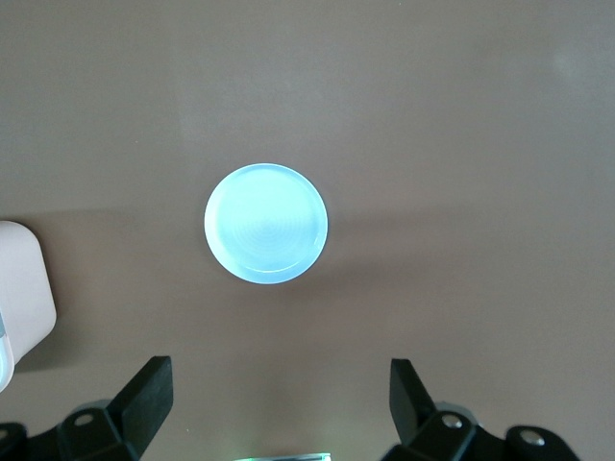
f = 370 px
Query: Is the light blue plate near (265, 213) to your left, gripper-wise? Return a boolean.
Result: true
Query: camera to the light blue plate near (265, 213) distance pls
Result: 57.0cm
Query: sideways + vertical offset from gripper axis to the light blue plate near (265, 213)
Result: left by 5.3cm, then up by 4.0cm
